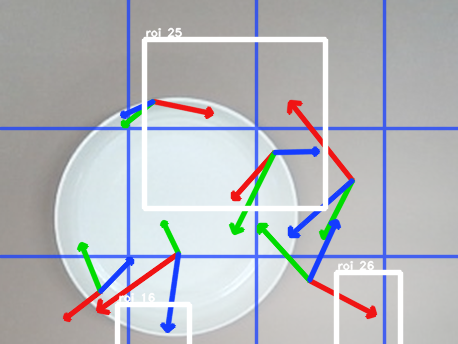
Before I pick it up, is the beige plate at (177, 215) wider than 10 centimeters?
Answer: yep
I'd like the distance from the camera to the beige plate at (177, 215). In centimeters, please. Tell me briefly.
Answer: 54.2 centimeters.
